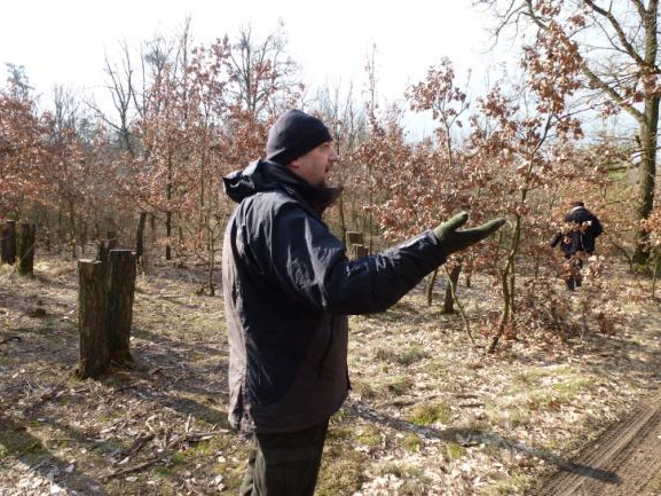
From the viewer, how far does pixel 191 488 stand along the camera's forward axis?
3389 mm

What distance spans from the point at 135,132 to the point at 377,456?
1641cm

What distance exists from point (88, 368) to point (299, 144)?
4602 millimetres

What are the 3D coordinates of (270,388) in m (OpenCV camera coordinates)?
(-0.25, 0.58, 1.80)

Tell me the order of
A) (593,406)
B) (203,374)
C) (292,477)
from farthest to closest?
(203,374) > (593,406) > (292,477)

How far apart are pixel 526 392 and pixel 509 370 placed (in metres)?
0.82

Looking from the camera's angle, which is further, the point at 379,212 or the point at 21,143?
the point at 21,143

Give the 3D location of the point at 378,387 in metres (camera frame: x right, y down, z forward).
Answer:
(0.58, 1.67, 5.22)

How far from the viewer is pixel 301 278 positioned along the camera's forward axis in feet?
4.85

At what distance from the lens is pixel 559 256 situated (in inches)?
251

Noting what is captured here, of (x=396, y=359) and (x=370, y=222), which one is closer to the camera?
(x=396, y=359)

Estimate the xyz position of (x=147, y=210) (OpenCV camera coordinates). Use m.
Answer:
(-5.92, -1.22, 14.09)

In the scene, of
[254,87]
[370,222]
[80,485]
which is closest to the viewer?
[80,485]

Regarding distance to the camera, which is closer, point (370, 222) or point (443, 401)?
point (443, 401)

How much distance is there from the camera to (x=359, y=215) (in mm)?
20126

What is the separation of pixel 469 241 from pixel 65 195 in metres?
14.7

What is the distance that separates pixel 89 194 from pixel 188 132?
4818mm

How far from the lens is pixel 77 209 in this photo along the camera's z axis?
16770 millimetres

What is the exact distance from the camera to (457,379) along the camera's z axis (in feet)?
18.1

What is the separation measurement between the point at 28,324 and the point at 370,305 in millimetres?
7768

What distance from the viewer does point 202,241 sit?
1240cm

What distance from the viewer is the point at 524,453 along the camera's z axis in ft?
12.5

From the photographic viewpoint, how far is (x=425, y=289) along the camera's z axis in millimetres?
11386
